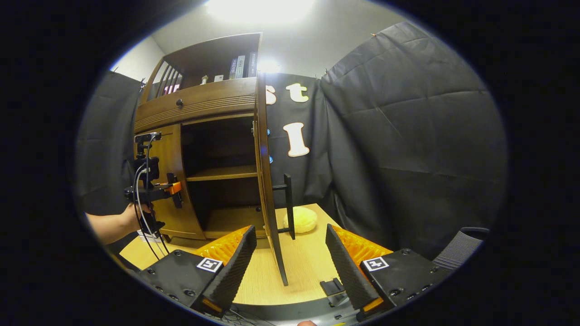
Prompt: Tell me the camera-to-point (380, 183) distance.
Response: About 2.3 feet from the camera.

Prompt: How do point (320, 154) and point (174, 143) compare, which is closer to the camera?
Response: The nearer one is point (174, 143).

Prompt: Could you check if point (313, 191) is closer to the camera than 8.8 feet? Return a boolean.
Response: True

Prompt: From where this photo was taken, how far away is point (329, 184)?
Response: Looks like 4.0 feet.

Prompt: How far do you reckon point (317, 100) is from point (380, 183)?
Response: Straight line: 3.5 feet.

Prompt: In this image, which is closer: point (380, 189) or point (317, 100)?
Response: Should be point (380, 189).

